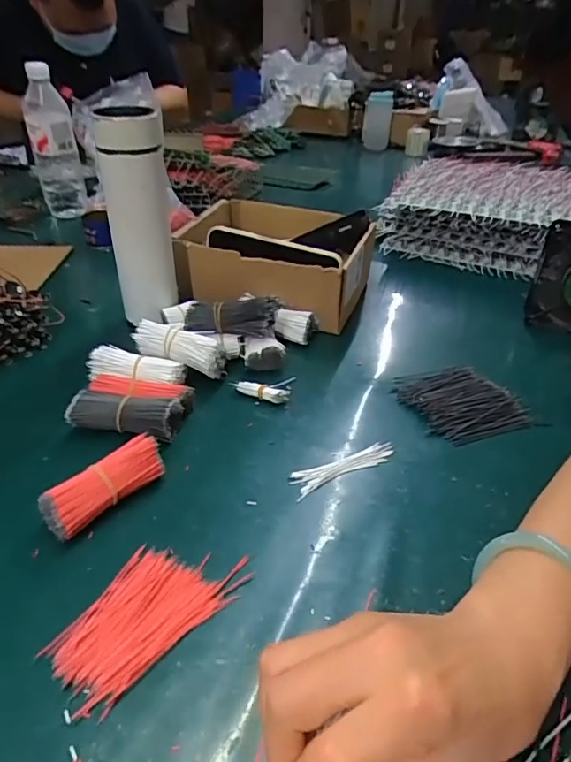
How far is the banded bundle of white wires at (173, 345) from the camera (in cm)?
51.5
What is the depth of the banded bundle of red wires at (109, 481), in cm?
38.4
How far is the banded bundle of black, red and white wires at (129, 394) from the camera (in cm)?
47.9
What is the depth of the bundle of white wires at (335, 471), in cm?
43.0
